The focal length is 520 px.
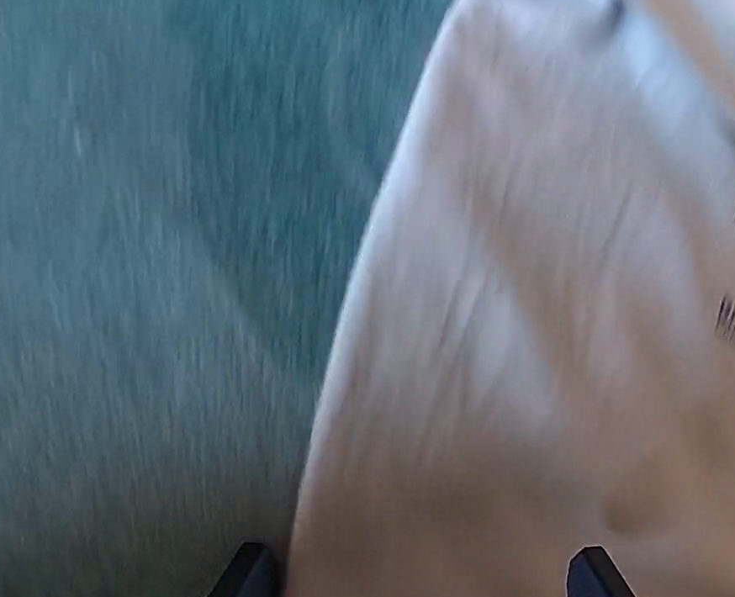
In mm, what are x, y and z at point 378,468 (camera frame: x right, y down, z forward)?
(2, 40, 118)

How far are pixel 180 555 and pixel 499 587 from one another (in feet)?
0.282

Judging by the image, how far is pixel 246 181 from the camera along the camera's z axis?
114 millimetres

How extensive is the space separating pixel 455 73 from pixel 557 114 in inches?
1.26

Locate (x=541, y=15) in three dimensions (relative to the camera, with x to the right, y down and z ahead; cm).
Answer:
(4.8, -8.8, 13.2)

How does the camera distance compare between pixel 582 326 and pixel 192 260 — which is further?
pixel 582 326

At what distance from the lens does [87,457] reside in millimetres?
103

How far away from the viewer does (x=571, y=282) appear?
0.437 ft

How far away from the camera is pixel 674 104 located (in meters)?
0.148

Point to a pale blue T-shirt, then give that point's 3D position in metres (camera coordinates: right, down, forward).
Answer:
(579, 345), at (0.058, 0.011, 0.132)

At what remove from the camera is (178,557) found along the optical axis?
0.359ft

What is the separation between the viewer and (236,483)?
11.4cm

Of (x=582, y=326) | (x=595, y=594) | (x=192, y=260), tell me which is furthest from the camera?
(x=582, y=326)

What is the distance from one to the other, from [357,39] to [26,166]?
84 millimetres

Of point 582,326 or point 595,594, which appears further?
point 582,326

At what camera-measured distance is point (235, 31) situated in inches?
4.38

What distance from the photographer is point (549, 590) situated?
4.86 inches

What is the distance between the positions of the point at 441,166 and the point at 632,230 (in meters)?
0.064
